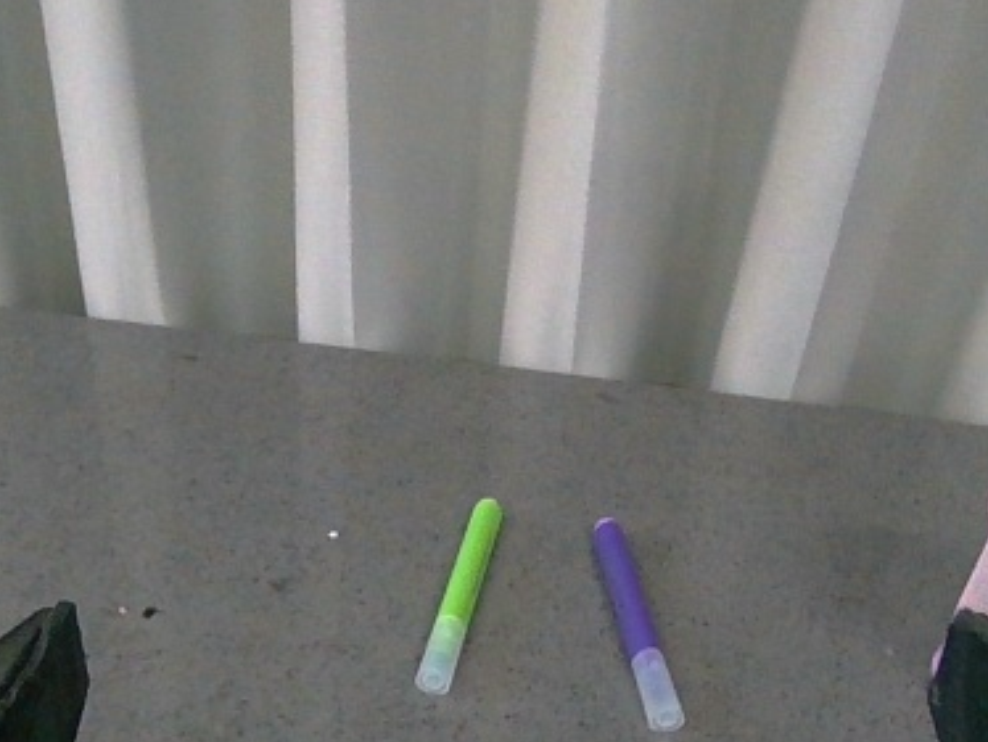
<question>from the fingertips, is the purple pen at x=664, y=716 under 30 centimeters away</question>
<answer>no</answer>
